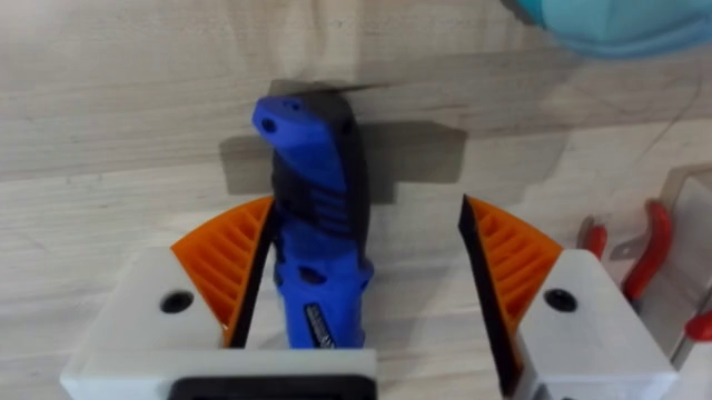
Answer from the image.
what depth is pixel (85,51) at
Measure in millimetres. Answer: It's roughly 184 millimeters from the lens.
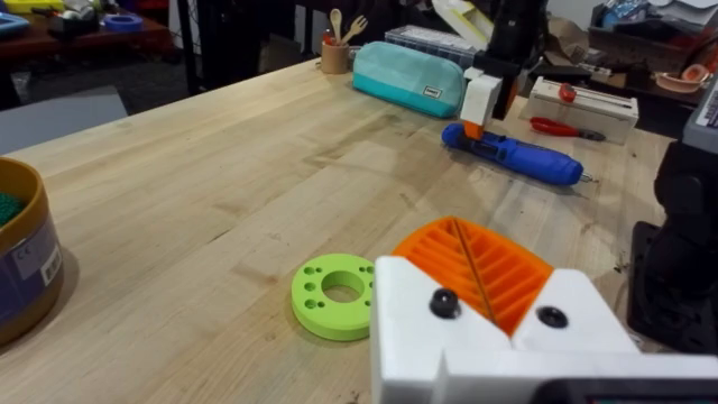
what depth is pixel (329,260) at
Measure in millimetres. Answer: It's roughly 375 millimeters from the lens.
